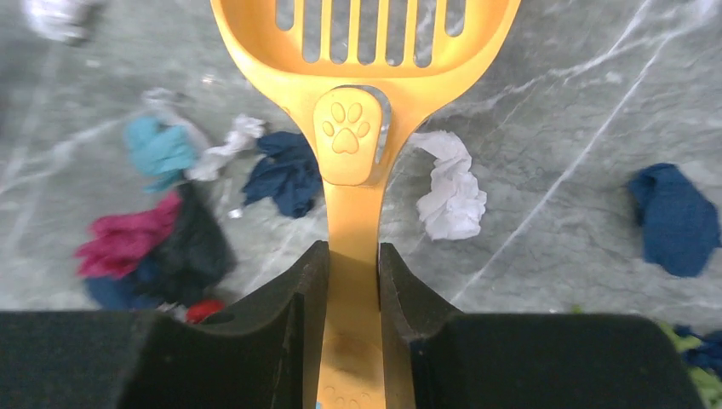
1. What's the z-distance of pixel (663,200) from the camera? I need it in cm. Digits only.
18
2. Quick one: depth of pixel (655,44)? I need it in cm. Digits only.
20
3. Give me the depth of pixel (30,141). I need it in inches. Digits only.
9
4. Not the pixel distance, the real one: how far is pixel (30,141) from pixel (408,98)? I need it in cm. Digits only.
26
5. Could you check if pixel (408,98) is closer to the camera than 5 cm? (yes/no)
no
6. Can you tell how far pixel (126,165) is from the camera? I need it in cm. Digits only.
23
